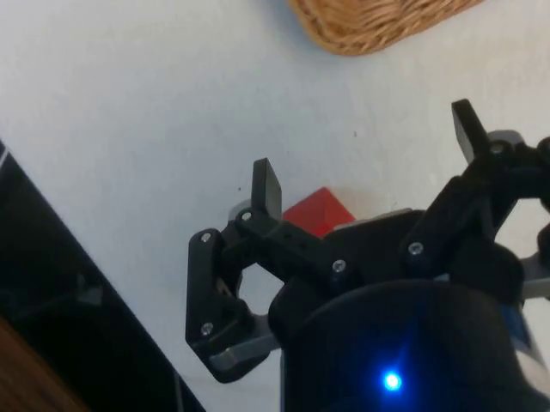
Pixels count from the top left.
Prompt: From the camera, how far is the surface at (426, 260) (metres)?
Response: 0.131 metres

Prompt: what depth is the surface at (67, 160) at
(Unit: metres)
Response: 0.463 metres

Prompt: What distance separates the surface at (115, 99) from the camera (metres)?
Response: 0.422 metres

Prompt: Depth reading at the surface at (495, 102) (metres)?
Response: 0.403 metres

